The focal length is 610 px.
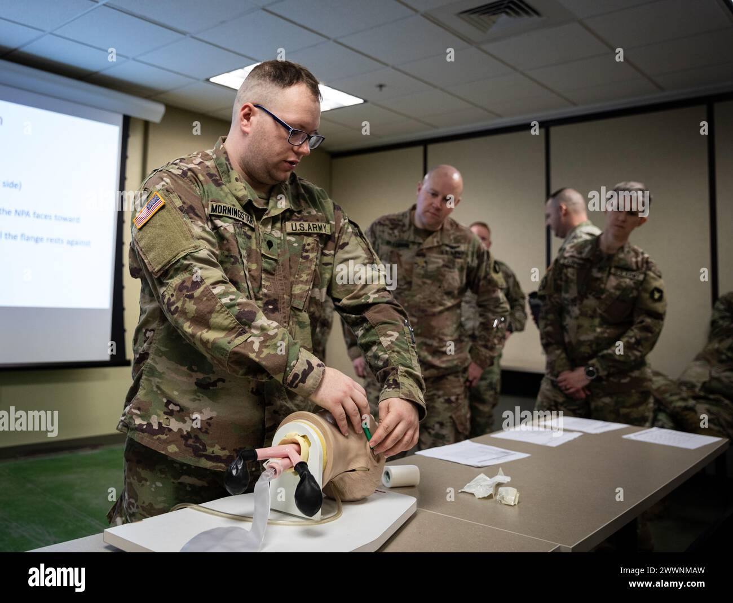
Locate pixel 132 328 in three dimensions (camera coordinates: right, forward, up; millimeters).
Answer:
(-1936, 5023, -226)

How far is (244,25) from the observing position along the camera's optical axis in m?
3.59

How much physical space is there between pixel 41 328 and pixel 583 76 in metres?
4.31

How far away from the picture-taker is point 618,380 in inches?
114

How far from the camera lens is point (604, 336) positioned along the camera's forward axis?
297 cm

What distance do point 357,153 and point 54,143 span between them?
316cm

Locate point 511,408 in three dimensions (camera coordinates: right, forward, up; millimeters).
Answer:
(1172, 4906, -867)

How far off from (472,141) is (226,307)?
5.09m

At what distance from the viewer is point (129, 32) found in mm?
3701

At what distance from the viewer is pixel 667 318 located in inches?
184

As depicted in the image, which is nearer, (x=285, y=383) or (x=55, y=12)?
(x=285, y=383)

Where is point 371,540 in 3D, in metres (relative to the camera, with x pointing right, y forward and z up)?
(0.01, 0.98, -0.38)

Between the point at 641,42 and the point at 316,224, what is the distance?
10.7ft

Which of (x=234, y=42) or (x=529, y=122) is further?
(x=529, y=122)

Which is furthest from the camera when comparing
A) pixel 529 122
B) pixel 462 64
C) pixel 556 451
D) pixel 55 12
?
pixel 529 122

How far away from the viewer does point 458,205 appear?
5871 millimetres

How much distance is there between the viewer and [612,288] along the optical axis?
2.96m

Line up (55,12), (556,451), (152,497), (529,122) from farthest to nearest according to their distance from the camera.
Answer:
1. (529,122)
2. (55,12)
3. (556,451)
4. (152,497)

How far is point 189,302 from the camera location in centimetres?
106

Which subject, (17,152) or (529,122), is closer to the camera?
(17,152)

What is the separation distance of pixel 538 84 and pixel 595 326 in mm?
2301

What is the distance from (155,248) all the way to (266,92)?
1.44 feet

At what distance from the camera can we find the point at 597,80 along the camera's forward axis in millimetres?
4379
